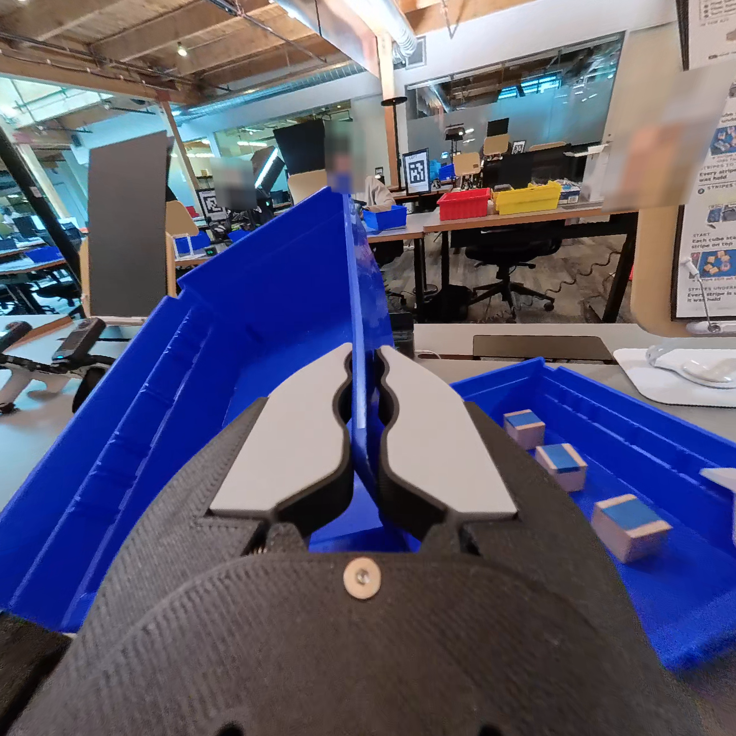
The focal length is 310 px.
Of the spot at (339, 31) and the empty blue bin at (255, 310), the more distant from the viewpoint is the spot at (339, 31).
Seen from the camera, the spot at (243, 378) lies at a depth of 13 in.
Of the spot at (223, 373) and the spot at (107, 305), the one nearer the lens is the spot at (223, 373).
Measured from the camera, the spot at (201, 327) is 13 in away.
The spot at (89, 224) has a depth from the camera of 33 in.
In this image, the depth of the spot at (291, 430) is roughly 3 in.
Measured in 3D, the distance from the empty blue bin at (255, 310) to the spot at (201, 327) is 2 in.
